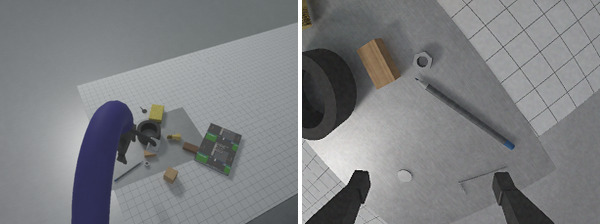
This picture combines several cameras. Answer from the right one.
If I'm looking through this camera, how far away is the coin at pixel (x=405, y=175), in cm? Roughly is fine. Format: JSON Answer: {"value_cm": 30}
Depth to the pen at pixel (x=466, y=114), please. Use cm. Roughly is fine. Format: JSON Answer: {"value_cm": 25}
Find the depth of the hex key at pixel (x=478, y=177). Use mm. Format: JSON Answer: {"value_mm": 288}
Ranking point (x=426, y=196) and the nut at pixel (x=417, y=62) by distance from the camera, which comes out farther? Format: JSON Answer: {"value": "point (x=426, y=196)"}
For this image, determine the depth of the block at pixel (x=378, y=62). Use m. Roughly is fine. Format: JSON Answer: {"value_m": 0.23}
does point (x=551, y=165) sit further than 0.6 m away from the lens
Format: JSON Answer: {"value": false}
